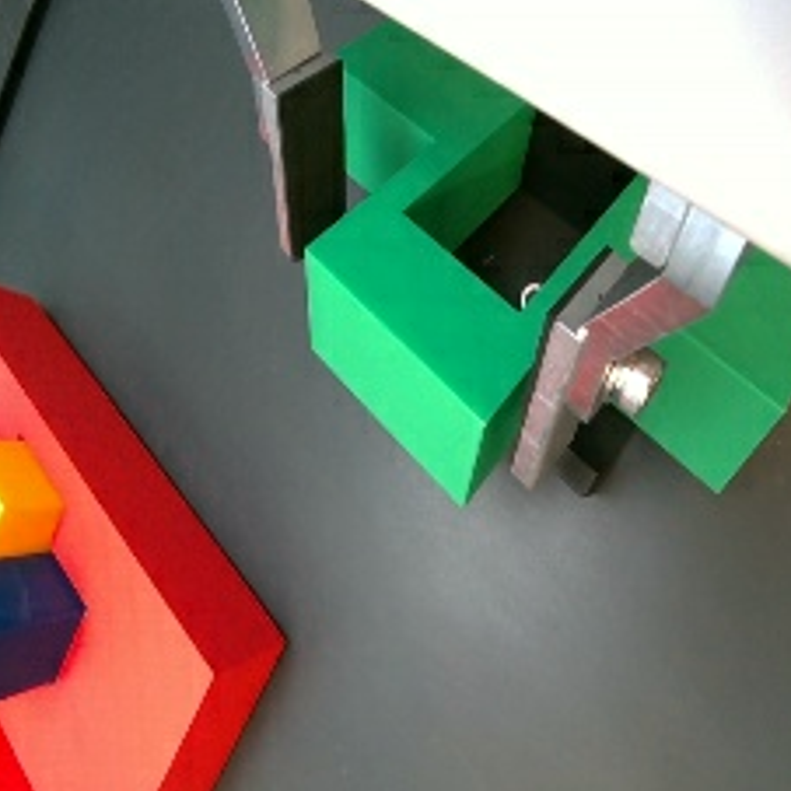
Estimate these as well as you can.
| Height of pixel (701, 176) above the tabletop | 148 millimeters. |
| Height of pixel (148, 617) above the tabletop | 53 millimeters. |
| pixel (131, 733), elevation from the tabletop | 53 millimeters. |
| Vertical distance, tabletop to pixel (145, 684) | 53 millimeters. |
